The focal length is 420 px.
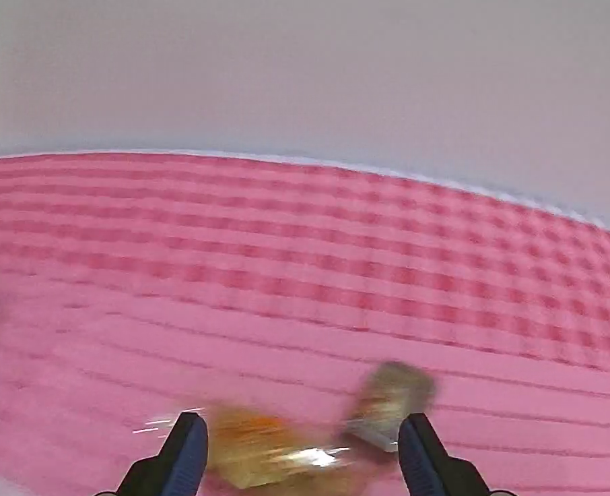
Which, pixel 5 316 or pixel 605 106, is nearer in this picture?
pixel 5 316

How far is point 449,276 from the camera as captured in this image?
0.253m

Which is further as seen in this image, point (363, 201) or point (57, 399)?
point (363, 201)

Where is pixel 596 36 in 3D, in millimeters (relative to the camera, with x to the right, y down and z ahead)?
(212, -169, 223)

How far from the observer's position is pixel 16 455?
15.3 centimetres

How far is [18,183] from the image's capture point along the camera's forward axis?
0.334 m

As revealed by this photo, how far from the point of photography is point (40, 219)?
0.953ft

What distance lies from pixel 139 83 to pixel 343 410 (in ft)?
0.995

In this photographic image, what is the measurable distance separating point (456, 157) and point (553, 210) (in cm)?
10.4

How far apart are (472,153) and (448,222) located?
0.068m

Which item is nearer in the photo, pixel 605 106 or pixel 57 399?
pixel 57 399

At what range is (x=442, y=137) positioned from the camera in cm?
31.0

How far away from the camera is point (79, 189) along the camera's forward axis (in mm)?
318

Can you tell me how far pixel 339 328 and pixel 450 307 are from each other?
70mm

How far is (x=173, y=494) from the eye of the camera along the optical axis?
0.075 meters

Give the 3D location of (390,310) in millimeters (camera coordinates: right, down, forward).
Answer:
(49, 35, 232)

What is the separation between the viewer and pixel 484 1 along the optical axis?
0.772 feet

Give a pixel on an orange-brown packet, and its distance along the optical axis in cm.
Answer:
(277,464), 14.7 cm
